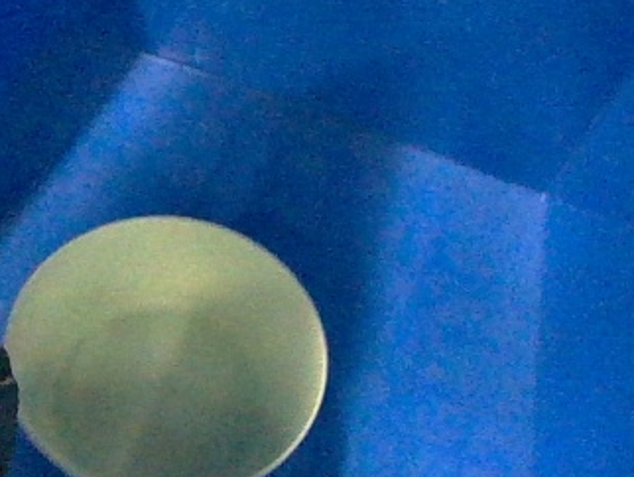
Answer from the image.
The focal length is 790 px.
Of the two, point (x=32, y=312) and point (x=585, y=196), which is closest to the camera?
Point (x=32, y=312).

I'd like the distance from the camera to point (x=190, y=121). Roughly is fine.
Around 18 in.

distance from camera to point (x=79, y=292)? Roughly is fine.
Around 13 in.

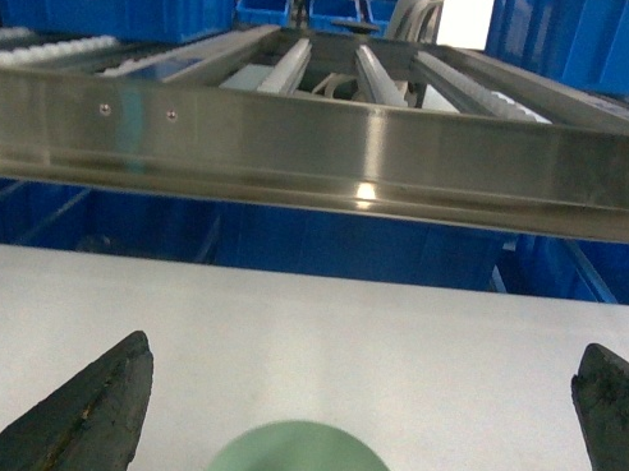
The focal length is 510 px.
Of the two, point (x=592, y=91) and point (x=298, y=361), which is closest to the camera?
Point (x=298, y=361).

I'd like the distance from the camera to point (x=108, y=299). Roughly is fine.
Around 19 in.

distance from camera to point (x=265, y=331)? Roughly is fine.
Around 18 in.

